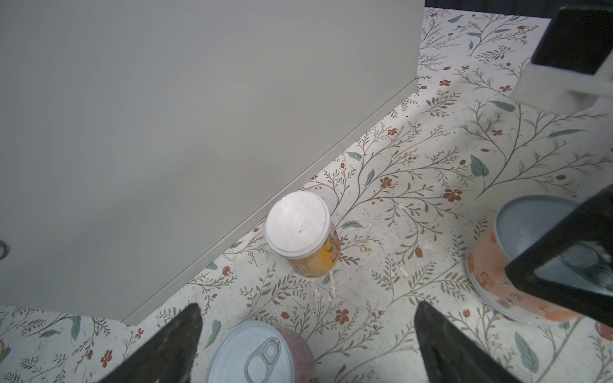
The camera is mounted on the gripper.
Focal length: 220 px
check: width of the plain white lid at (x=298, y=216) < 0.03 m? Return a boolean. false
